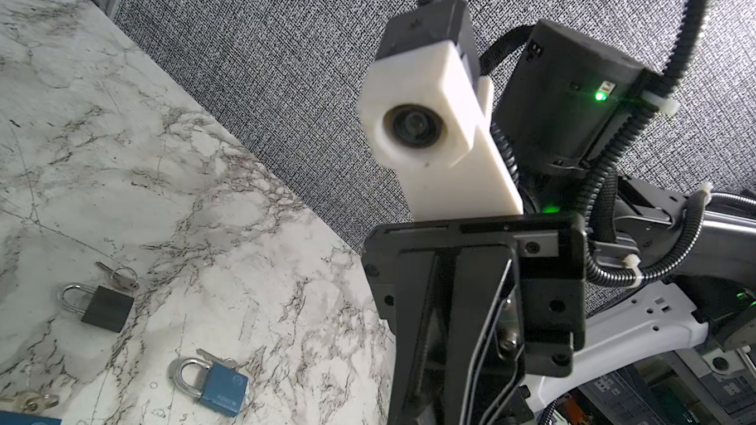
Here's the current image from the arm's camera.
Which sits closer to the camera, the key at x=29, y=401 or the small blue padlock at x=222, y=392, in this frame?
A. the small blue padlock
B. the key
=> B
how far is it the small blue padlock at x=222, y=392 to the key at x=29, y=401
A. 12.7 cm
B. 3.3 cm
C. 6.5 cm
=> A
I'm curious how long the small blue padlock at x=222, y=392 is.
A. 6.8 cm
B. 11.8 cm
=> A
